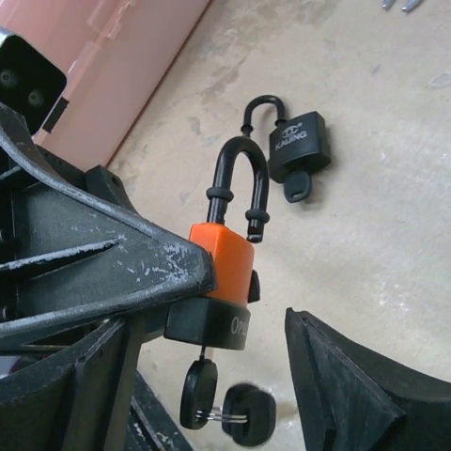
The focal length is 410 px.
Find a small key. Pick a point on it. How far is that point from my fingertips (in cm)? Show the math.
Where the fingertips would meet: pixel (213, 303), depth ~ 14.8 cm
Small key: pixel (198, 394), depth ~ 14.3 cm
Forward = object depth - fingertip depth = 14.3 - 14.8 = -0.5 cm
Right of the fingertips ~ -0.5 cm
Down from the fingertips ~ 3.1 cm
Total distance = sqrt(forward**2 + right**2 + down**2) = sqrt((-0.5)**2 + (-0.5)**2 + 3.1**2) = 3.2 cm
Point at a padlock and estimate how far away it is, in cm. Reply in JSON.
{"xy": [209, 318], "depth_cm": 13.4}
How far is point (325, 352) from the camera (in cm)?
9.2
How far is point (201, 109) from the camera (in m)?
0.500
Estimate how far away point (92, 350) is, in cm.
9.2
